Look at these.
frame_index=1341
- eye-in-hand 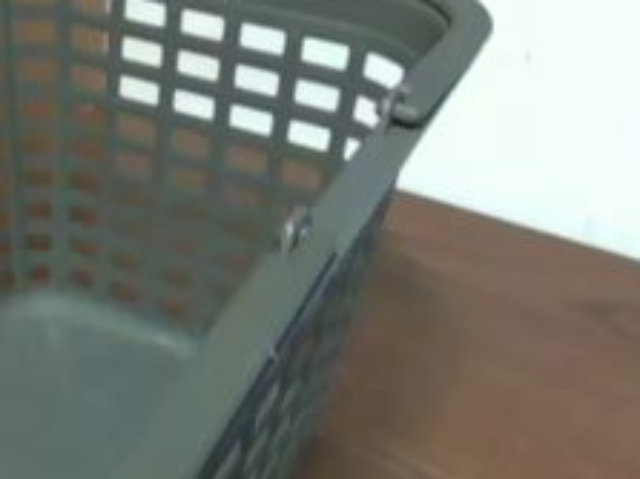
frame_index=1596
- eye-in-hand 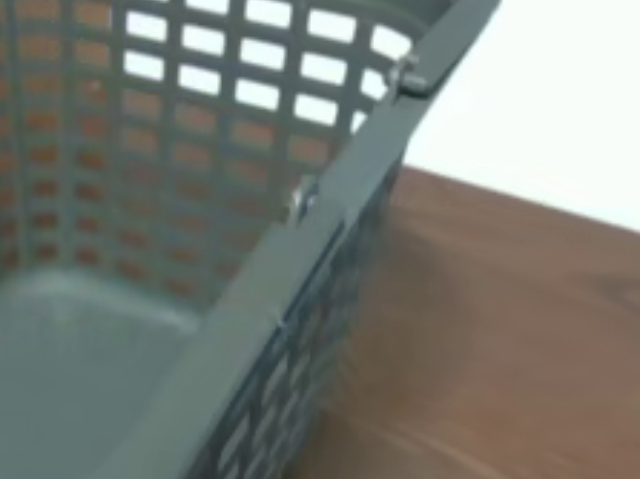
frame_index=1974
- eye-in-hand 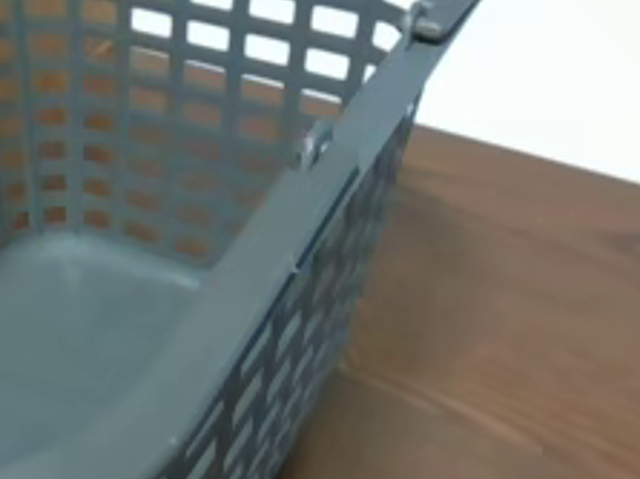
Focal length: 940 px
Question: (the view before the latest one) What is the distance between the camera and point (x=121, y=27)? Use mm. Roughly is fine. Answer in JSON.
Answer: {"result_mm": 525}

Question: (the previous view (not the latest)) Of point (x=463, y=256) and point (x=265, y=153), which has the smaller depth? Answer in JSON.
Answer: {"result": "point (x=265, y=153)"}

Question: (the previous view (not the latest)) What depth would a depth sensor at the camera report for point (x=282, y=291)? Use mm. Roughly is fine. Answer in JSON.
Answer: {"result_mm": 223}

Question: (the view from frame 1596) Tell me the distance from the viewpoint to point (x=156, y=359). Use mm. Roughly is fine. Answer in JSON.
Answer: {"result_mm": 579}

